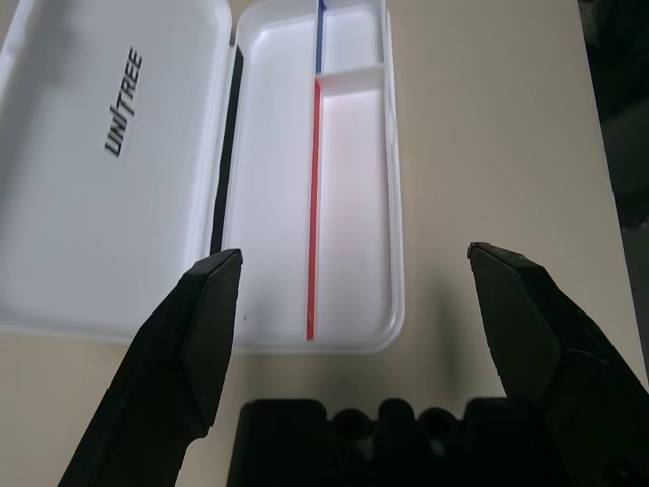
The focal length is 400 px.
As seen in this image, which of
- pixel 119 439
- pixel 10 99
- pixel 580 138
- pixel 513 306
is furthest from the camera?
pixel 580 138

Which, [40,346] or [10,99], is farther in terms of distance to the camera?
[40,346]

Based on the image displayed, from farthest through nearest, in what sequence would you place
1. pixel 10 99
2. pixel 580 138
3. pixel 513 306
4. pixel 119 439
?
pixel 580 138 > pixel 10 99 > pixel 513 306 > pixel 119 439

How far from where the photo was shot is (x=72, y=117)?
0.482 feet

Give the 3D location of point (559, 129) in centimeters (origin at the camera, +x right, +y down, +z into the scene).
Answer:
(10.5, -5.3, 17.9)

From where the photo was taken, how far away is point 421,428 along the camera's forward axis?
6.1 centimetres

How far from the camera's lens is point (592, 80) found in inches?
7.32

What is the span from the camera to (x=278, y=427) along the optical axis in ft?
0.20

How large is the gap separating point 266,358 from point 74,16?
155 mm

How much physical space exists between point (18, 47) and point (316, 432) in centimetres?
16.3

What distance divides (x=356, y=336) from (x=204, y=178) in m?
0.10

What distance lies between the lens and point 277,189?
19.4 centimetres

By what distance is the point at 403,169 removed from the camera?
18.9cm

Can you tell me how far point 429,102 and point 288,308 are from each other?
0.402ft

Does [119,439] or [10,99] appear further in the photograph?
[10,99]

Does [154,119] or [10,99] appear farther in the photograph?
[154,119]

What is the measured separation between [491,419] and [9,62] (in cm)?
17.7

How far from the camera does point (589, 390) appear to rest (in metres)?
0.07

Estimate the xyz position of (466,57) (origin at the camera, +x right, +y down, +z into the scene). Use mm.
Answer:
(72, -97, 204)

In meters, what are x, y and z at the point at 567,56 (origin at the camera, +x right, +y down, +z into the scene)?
(0.117, -0.092, 0.192)

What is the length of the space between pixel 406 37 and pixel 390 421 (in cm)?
21.3

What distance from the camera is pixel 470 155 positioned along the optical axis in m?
0.18

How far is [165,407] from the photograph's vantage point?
3.09 inches
